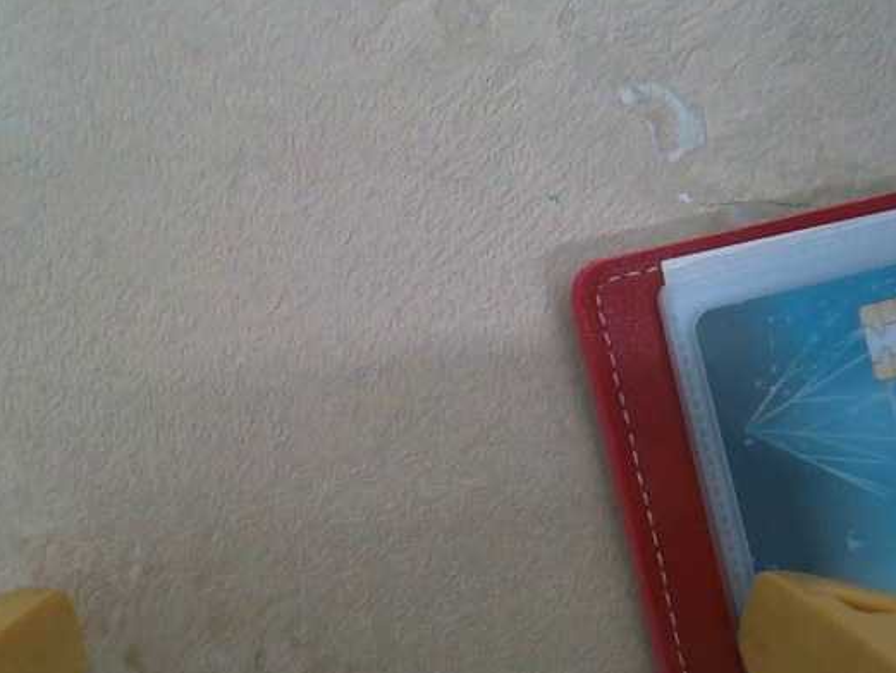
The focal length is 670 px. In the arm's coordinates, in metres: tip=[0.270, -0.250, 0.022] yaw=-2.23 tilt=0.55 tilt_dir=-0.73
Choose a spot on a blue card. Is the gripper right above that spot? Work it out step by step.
Blue card: at (829, 376)
Where the gripper would land: (400, 596)
Offset right in the picture ≈ 0.060 m
Offset up in the picture ≈ 0.032 m
Picture right, in the arm's axes = (cos(yaw), sin(yaw)) = (cos(-2.23), sin(-2.23)) = (-0.612, -0.790)
Picture up, in the arm's axes = (-sin(yaw), cos(yaw)) = (0.790, -0.612)
Move = offset right · picture right + offset up · picture up = 0.060 · (-0.612, -0.790) + 0.032 · (0.790, -0.612) = (-0.011, -0.067) m
Target = tip + move = (0.270, -0.250) + (-0.011, -0.067) = (0.259, -0.317) m
Distance to move = √((-0.011)² + (-0.067)²) = 0.068 m
Lined up (within 0.02 m)? 0.068 ≥ 0.02, so no
